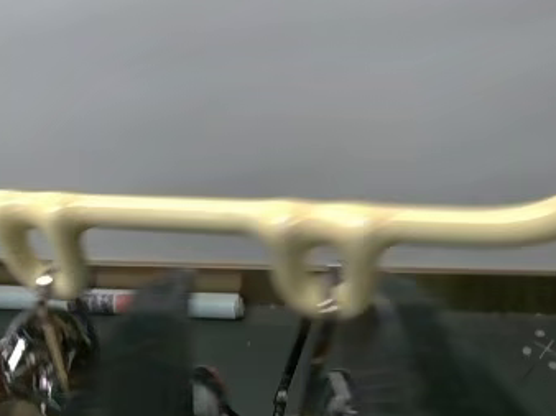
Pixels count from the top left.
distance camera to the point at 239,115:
90 cm
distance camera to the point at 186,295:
9 cm
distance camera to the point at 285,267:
10 cm
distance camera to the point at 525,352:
109 cm
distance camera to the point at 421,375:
8 cm
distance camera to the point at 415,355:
8 cm
